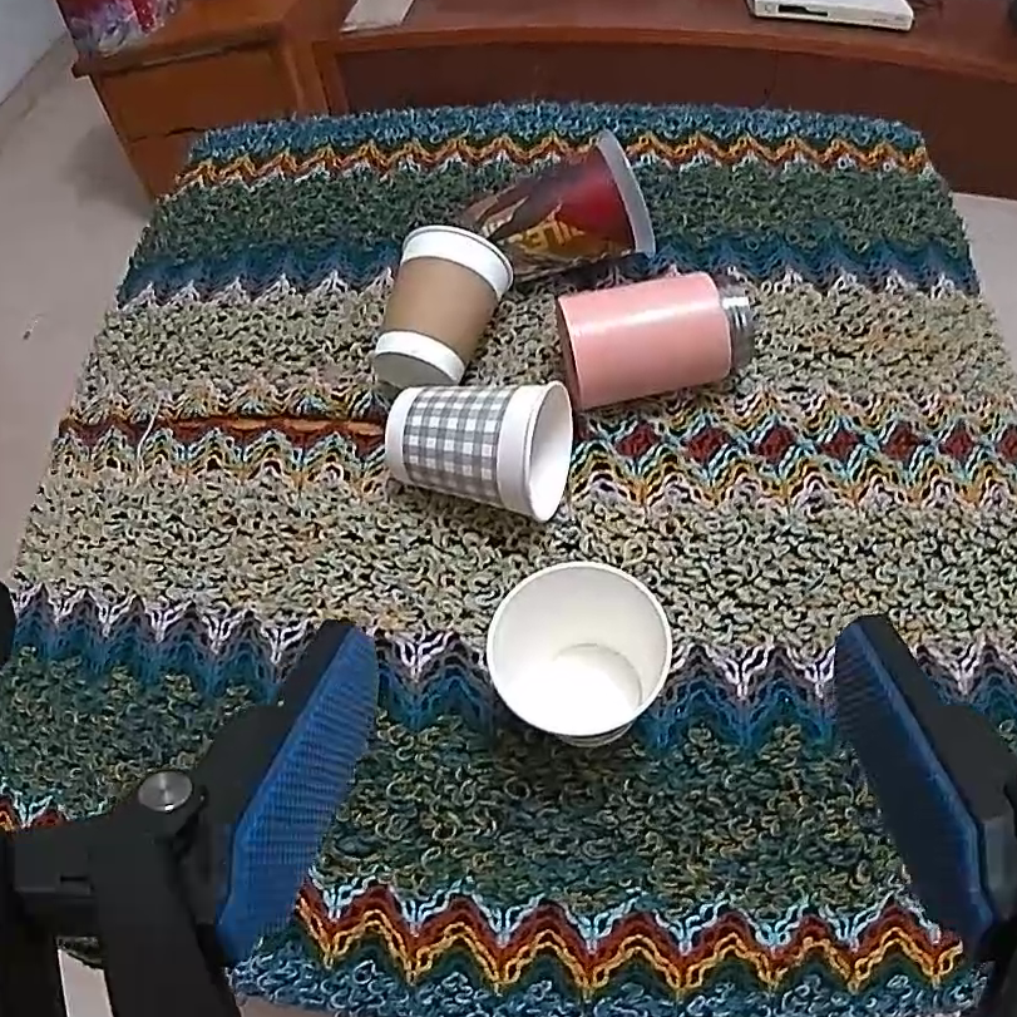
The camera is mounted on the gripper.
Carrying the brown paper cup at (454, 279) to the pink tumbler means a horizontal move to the right in the frame.
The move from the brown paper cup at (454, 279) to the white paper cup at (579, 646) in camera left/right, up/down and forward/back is 77 mm right, 177 mm down and 120 mm back.
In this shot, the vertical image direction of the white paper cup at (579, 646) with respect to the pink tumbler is down.
